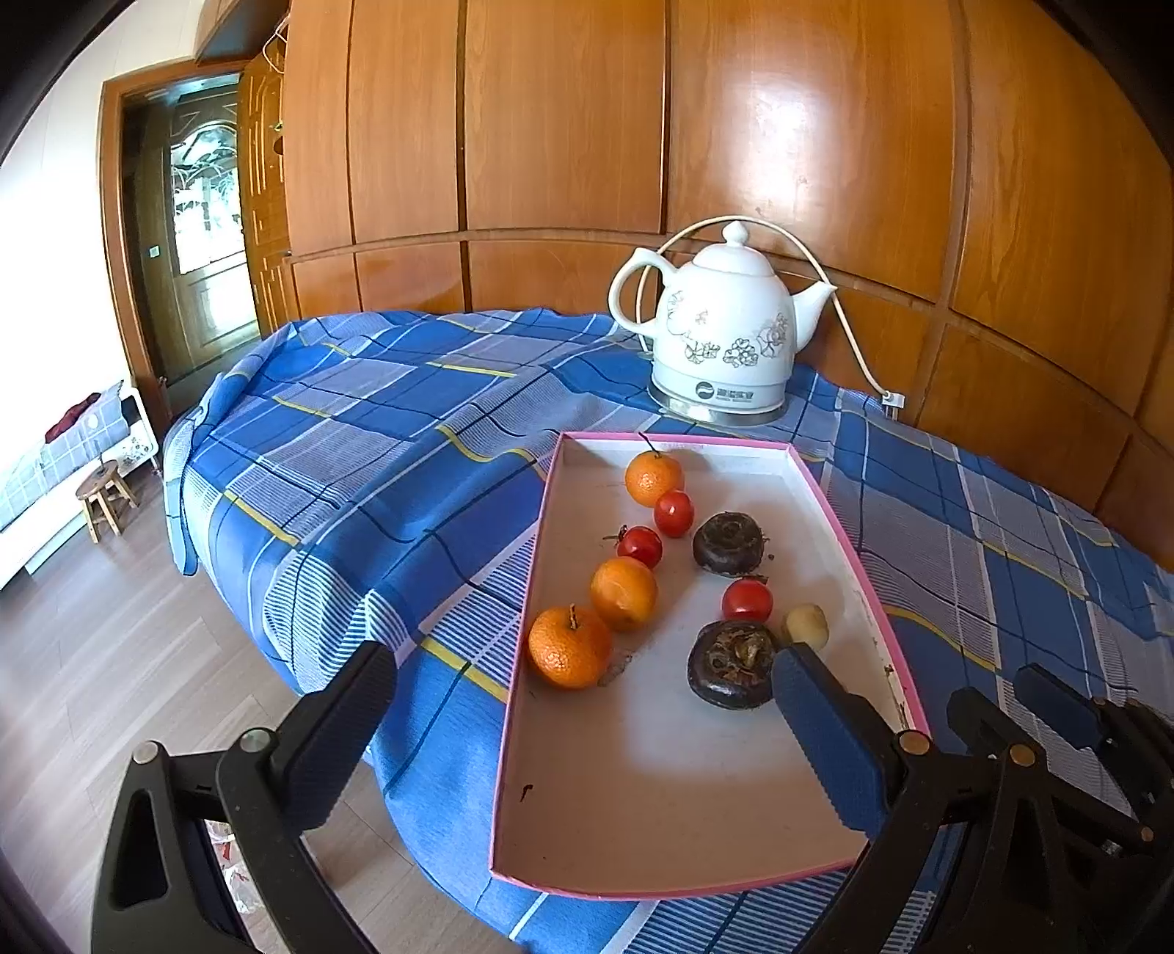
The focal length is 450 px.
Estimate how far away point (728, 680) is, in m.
0.182
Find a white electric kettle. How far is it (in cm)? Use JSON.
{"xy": [727, 329], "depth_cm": 36.9}
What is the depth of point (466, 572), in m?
0.262
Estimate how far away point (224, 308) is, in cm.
266.8
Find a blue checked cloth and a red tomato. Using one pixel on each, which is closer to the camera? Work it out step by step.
Blue checked cloth: pixel (405, 488), depth ≈ 31.7 cm
Red tomato: pixel (674, 508), depth ≈ 27.6 cm
Depths: 27.6 < 31.7
Closer to the camera: red tomato
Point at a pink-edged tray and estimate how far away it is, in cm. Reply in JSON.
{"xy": [629, 787], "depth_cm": 16.4}
